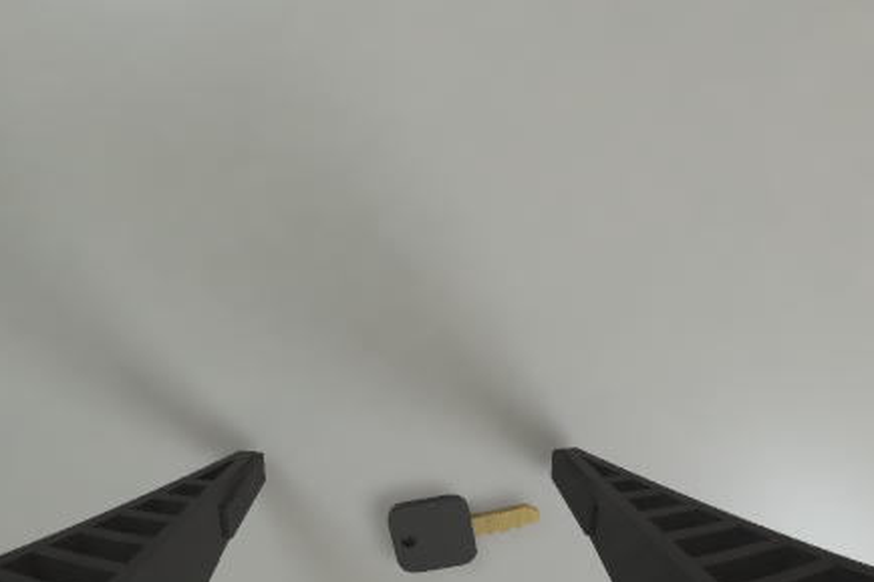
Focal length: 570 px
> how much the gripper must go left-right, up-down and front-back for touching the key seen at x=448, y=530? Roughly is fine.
Right by 0.01 meters, then down by 0.02 meters, then back by 0.00 meters
